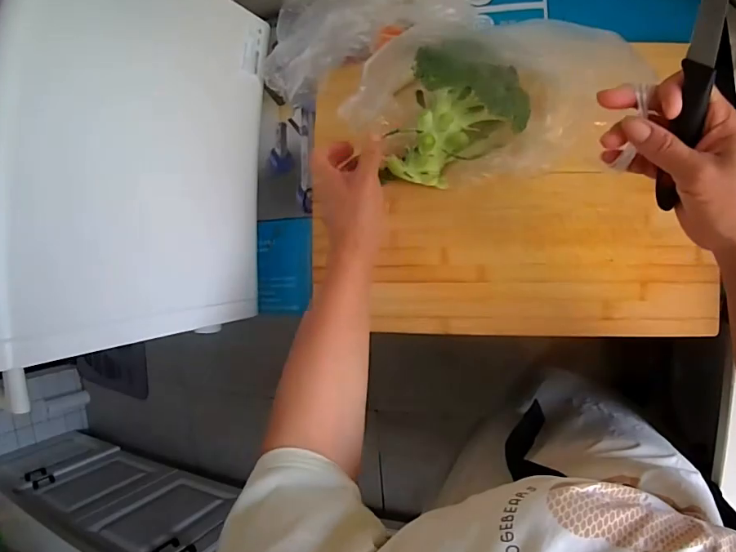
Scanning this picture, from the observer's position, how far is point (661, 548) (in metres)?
0.219

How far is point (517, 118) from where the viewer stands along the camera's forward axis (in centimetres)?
44.0

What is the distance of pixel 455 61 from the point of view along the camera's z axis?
391 mm

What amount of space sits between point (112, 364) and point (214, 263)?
1820 mm

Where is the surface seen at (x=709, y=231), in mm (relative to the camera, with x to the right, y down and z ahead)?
(194, -27, 240)

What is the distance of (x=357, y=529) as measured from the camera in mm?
301

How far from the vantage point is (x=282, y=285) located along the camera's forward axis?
25.17 inches

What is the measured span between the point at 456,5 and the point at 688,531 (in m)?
0.507

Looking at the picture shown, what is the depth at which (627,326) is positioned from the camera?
44.1 centimetres

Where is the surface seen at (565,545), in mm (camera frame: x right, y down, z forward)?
(101, 149, 232)

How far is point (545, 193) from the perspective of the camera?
1.583 feet

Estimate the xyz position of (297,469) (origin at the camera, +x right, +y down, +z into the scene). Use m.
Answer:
(-0.057, 0.140, 0.351)

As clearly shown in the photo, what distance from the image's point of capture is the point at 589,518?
246 mm

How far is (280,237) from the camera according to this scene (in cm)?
63.5
